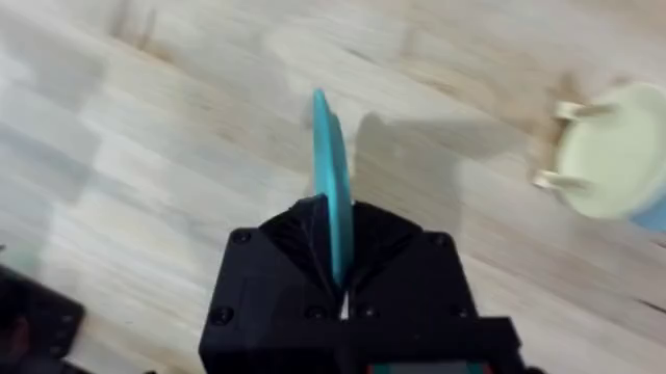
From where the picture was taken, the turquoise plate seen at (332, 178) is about 16 cm away.
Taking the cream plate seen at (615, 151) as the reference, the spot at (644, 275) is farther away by 8 cm.
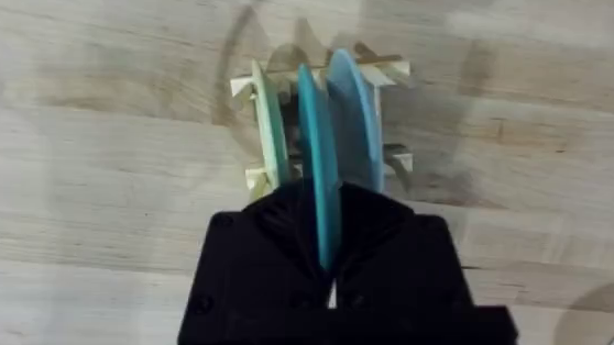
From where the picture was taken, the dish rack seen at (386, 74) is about 28 cm away.
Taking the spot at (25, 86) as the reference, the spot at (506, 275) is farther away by 5 cm.
